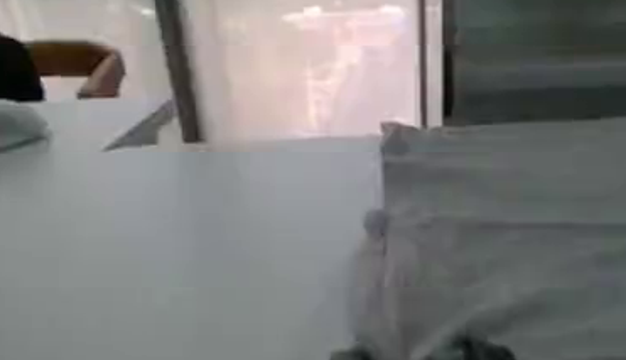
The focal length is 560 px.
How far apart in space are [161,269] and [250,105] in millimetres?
1420

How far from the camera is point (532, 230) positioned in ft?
0.973

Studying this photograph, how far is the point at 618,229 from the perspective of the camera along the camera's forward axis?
0.291 m

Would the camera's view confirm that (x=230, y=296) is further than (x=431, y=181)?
No

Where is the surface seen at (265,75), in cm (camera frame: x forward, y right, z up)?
(166.8, -12.8, 29.8)

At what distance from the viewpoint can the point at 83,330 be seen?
0.272 m

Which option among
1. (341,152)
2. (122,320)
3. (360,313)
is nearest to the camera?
(360,313)

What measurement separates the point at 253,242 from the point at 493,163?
190 mm

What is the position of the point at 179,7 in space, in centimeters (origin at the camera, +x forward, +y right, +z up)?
(164.1, -35.9, 47.1)

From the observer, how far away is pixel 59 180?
47.6 centimetres

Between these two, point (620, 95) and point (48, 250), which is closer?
point (48, 250)

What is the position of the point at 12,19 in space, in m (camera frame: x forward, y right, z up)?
(1.746, -0.843, 0.450)

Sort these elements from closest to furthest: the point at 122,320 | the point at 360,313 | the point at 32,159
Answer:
the point at 360,313
the point at 122,320
the point at 32,159

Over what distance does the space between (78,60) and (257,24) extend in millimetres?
473

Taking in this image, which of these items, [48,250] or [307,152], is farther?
[307,152]

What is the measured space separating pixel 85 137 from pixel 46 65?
45.10 inches

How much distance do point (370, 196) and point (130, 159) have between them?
0.232m

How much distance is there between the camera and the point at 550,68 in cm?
96.4

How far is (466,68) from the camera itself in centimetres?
100.7

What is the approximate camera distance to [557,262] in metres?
0.260

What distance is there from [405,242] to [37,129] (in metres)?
0.442

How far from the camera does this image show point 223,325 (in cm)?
26.2

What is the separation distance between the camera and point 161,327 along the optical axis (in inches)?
10.50
